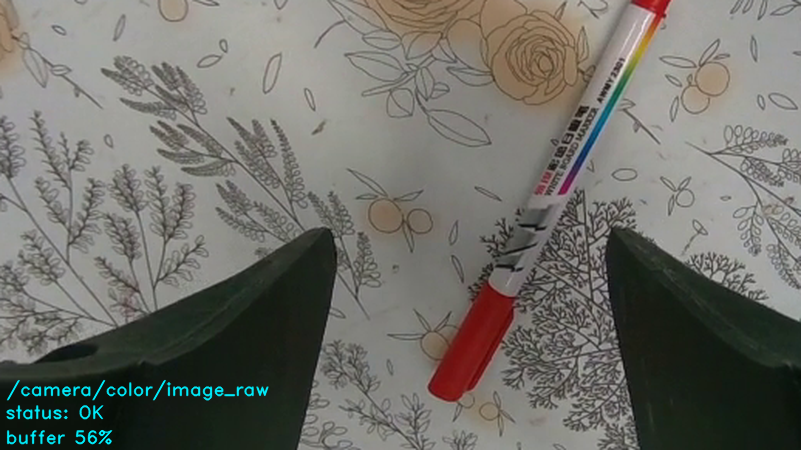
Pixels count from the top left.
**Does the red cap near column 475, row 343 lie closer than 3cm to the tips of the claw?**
No

